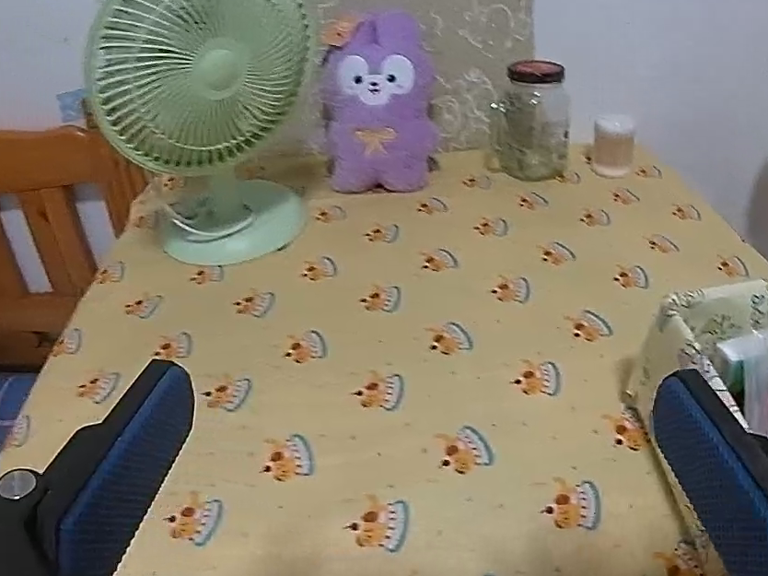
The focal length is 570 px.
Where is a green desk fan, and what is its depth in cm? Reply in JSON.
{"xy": [203, 77], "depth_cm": 43.2}
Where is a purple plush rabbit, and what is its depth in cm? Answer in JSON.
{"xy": [378, 114], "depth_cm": 65.5}
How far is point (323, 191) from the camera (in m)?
0.70
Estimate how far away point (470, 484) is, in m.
0.32
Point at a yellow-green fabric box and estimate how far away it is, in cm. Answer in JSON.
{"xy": [677, 331], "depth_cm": 29.6}
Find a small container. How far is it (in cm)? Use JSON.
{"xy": [614, 144], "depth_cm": 69.0}
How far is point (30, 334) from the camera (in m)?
0.80
